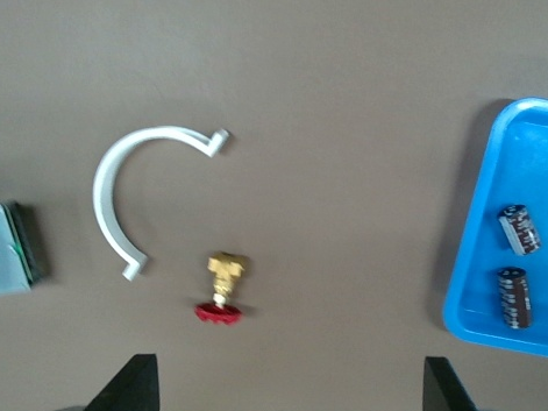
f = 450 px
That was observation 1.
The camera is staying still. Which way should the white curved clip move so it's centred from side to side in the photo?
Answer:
right
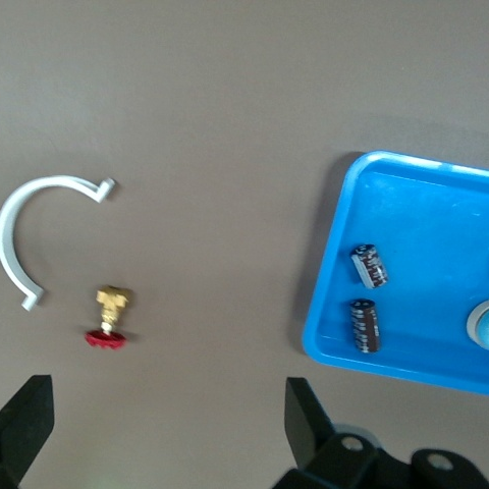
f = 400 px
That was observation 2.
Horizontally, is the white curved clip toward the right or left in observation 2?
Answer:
left
